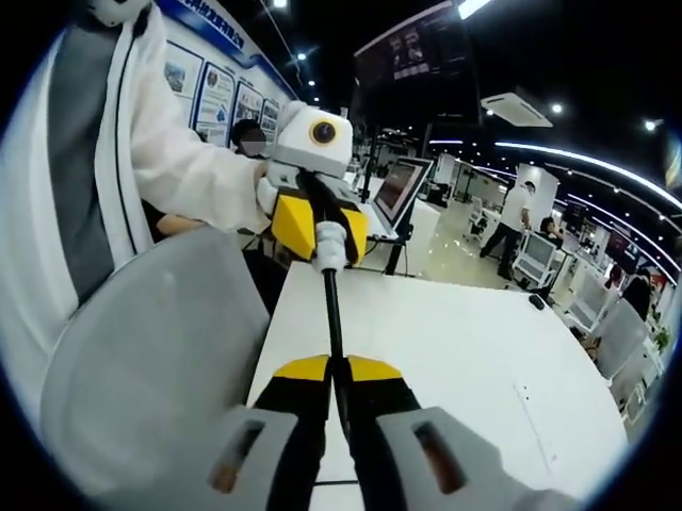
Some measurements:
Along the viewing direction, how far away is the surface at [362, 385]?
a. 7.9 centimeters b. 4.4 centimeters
a. 7.9 centimeters
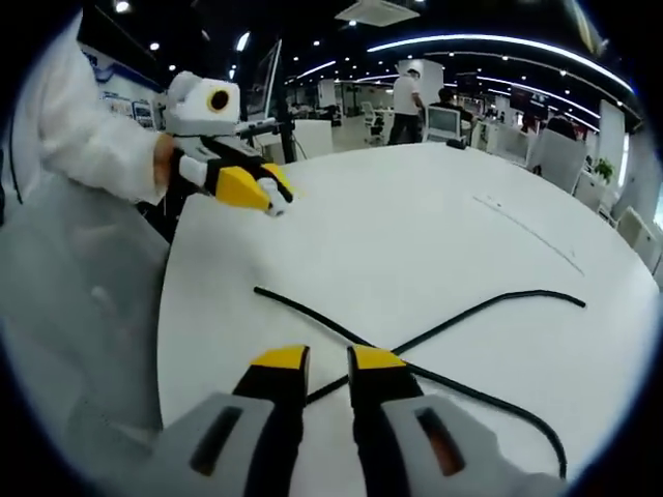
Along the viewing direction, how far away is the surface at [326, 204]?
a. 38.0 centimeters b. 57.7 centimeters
a. 38.0 centimeters
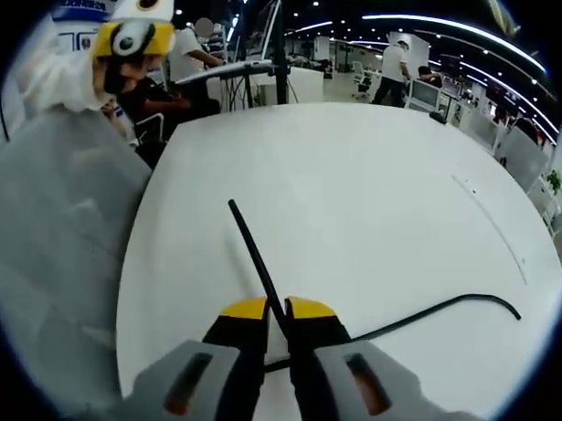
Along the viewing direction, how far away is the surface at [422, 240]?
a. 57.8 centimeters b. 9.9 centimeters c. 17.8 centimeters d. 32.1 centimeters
c. 17.8 centimeters
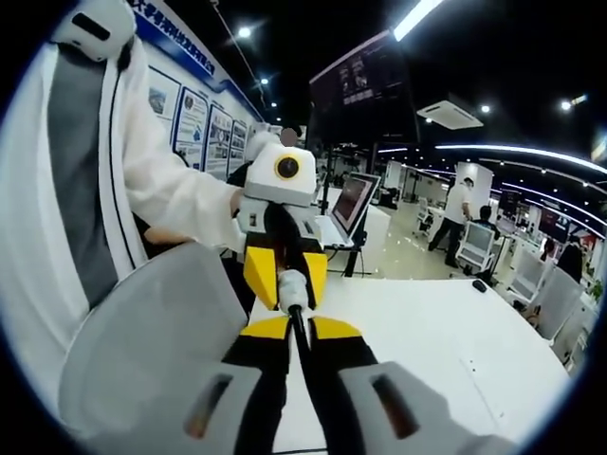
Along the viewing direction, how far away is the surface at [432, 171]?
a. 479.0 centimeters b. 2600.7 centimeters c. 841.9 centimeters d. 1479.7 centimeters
a. 479.0 centimeters
